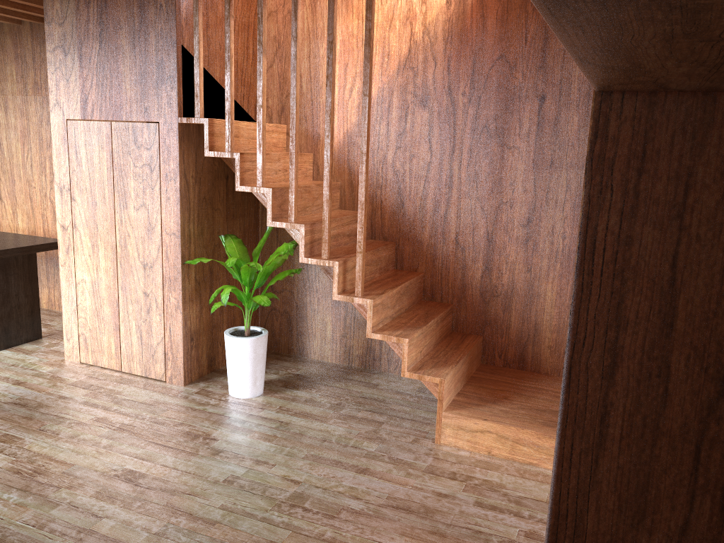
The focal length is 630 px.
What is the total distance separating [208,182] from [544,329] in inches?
86.9

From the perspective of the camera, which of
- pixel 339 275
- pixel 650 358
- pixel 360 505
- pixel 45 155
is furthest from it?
pixel 45 155

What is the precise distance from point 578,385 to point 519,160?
11.2ft

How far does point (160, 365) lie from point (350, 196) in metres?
1.59

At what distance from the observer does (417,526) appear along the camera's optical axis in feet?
8.22

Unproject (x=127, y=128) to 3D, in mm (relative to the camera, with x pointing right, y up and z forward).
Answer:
(-1422, 853, 3644)

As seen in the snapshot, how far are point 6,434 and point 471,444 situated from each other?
2.32 metres

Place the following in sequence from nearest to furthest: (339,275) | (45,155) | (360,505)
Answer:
(360,505) → (339,275) → (45,155)

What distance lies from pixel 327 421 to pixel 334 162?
1.67 metres

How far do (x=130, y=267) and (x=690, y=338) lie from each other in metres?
3.85

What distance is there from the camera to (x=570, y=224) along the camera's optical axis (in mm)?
3569

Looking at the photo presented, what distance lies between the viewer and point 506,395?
135 inches

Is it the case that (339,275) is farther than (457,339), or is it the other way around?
(457,339)

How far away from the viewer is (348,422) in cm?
341

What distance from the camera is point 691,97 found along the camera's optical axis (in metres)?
0.32

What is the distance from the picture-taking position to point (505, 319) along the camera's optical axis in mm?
3810

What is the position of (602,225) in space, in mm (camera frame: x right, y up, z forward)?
(125, 27, 342)

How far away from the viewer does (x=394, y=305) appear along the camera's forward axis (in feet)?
11.6

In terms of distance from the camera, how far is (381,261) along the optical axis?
12.5 feet

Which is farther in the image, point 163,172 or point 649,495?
point 163,172

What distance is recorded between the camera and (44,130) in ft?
16.5

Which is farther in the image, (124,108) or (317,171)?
(317,171)

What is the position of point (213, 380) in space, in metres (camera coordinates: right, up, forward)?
(-0.99, -0.66, 3.94)
